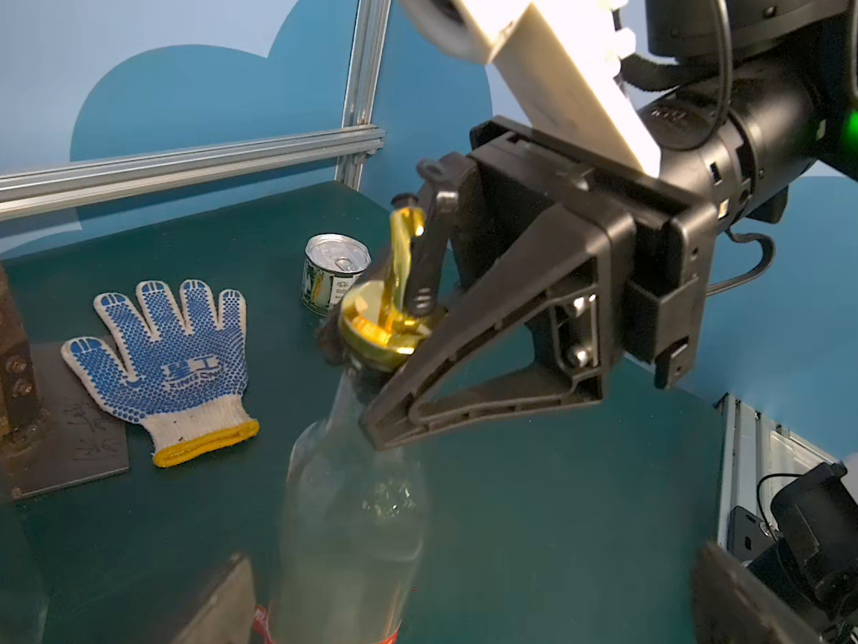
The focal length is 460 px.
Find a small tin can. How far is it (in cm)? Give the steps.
Pixel: (333, 272)
Endpoints: (302, 297), (350, 237)
Span in the image = sqrt((350 - 302)**2 + (297 - 237)**2) = 77 px
True span ~ 8.3 cm
Distance from the camera = focal length * true span / span in the image = 460 * 8.3 / 77 = 49.6 cm
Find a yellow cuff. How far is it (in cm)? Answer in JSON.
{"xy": [207, 443], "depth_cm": 35.7}
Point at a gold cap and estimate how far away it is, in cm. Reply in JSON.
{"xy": [384, 323], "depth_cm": 12.8}
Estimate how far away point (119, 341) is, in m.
0.401
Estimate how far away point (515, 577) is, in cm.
36.9
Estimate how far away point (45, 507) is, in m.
0.301
